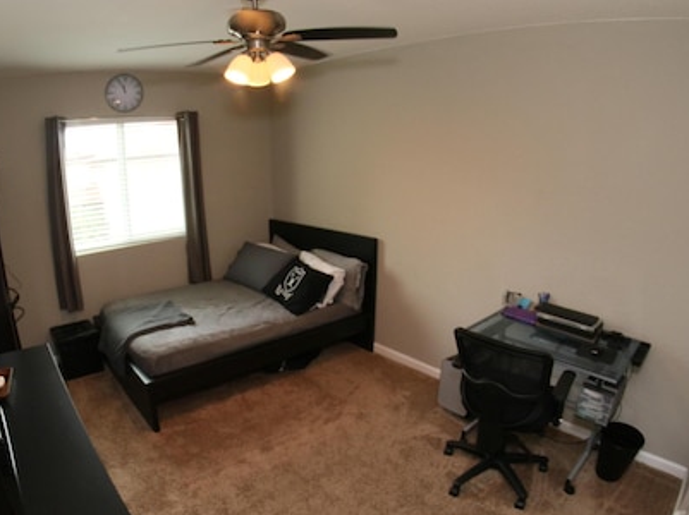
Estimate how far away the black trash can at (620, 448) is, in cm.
268.6
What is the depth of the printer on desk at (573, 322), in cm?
281.8
